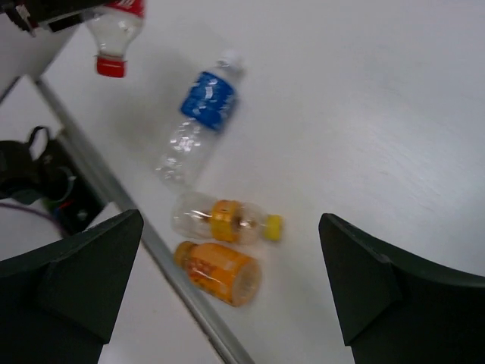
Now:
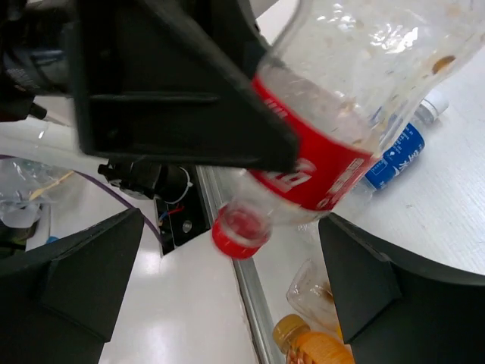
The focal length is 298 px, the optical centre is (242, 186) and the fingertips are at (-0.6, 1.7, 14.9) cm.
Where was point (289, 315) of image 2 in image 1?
[181, 243]
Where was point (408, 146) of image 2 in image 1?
[223, 94]
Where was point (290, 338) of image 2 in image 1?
[185, 256]
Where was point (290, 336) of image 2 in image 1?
[185, 255]
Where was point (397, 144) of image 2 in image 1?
[215, 93]
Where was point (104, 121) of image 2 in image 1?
out of view
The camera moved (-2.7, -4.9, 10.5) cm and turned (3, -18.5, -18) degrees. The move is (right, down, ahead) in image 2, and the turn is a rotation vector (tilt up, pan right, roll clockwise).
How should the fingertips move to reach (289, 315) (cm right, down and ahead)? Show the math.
In image 1: (181, 243)
Lens distortion: small
Corrected for the turn = (181, 243) rotated by (-3, 18.5, 18) degrees = (260, 251)
Disparity in y = 251 - 315 = -64 px
Pixels from centre = 251 - 186 = 65 px
Depth = (focal length · move down - pixels from centre · move ahead) / disparity = (298 · (-4.9) - 65 · 10.5) / (-64) = (-1460.2 - 682.5) / (-64) = -2142.7 / (-64) = 33.5 cm
Right of the camera ≈ 5.2 cm
Down from the camera ≈ 14.6 cm
Offset = (right, down, depth) - fingertips = (5.2, 14.6, 33.5) - (-0.6, 1.7, 14.9) = (5.8, 12.9, 18.6) cm
If I closed now, would that point be between the fingertips? no
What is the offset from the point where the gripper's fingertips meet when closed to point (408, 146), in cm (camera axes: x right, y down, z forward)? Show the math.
In image 1: (223, 94)
Lens distortion: small
Corrected for the turn = (223, 94) rotated by (-3, 18.5, 18) degrees = (347, 121)
Disparity in x = 347 - 408 = -61 px
Pixels from centre = 347 - 242 = 105 px
Depth = (focal length · move right - pixels from centre · move ahead) / disparity = (298 · (-2.7) - 105 · 10.5) / (-61) = (-804.6 - 1102.5) / (-61) = -1907.1 / (-61) = 31.3 cm
Right of the camera ≈ 17.6 cm
Down from the camera ≈ -4.2 cm
Offset = (right, down, depth) - fingertips = (17.6, -4.2, 31.3) - (-0.6, 1.7, 14.9) = (18.2, -5.9, 16.4) cm
If I closed now, would that point be between the fingertips? no
